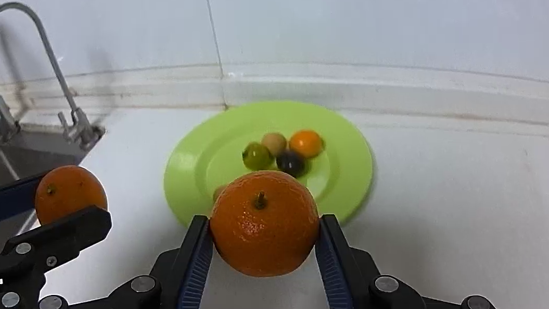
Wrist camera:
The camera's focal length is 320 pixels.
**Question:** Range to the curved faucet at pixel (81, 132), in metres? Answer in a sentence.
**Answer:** The distance from the camera to the curved faucet at pixel (81, 132) is 0.441 metres.

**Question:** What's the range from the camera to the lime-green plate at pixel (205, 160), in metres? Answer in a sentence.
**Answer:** Seen from the camera, the lime-green plate at pixel (205, 160) lies at a depth of 0.361 metres.

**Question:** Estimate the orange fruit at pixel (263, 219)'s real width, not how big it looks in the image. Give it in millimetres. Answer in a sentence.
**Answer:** The estimated width of the orange fruit at pixel (263, 219) is 38 millimetres.

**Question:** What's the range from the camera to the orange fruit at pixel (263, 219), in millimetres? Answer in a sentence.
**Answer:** The orange fruit at pixel (263, 219) is at a depth of 100 millimetres.

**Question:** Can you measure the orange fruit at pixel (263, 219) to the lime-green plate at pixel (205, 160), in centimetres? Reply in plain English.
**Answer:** Straight-line distance, the orange fruit at pixel (263, 219) to the lime-green plate at pixel (205, 160): 26.9 centimetres.

